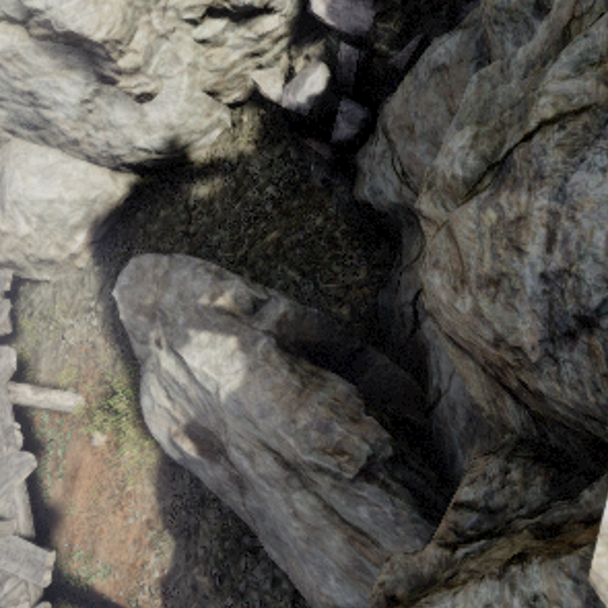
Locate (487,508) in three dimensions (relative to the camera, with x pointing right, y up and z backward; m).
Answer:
(1.10, -1.20, -4.59)

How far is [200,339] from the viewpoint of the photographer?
30.5ft

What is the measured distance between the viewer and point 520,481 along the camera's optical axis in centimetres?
446

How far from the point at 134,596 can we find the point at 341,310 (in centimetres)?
641

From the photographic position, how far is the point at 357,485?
7.54 meters

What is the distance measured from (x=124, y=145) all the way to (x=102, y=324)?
4.13m

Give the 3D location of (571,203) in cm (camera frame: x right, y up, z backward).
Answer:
(146, 59, -377)

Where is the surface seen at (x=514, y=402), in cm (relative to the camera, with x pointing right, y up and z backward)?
(134, -59, -471)

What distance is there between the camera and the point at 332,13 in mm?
10989

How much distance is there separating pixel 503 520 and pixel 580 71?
2707 millimetres

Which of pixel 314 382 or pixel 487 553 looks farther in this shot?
pixel 314 382

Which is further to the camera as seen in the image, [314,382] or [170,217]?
[170,217]

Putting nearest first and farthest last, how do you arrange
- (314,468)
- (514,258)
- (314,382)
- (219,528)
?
(514,258), (314,468), (314,382), (219,528)

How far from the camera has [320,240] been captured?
11.8 meters

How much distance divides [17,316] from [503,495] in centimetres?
1512

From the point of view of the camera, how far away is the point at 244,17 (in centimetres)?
1206

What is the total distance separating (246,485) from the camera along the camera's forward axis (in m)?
9.76

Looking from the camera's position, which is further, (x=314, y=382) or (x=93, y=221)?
(x=93, y=221)

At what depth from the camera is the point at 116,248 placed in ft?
50.0

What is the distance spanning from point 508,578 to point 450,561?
1074 mm

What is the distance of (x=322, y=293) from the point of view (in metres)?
11.6

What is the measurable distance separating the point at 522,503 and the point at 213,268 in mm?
6074

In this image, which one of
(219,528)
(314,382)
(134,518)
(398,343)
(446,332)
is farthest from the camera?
(134,518)
